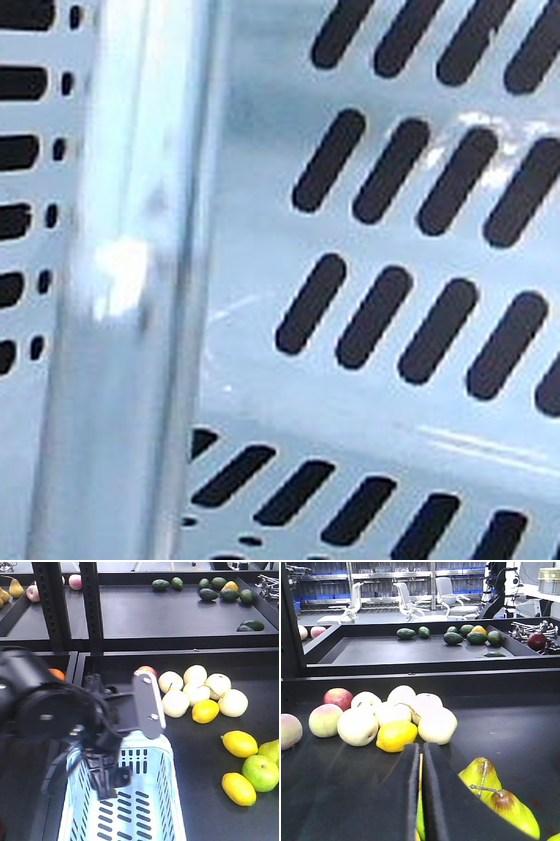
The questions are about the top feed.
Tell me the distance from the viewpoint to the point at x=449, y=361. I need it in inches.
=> Around 15.2 inches
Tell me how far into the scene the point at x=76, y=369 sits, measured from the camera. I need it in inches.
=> Around 5.8 inches
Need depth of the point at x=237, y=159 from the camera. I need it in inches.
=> Around 15.8 inches
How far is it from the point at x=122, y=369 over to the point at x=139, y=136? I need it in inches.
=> Around 0.9 inches
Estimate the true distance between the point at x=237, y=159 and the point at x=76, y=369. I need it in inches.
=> Around 10.1 inches
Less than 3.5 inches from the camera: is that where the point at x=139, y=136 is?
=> No
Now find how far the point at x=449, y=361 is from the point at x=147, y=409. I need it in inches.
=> Around 9.8 inches
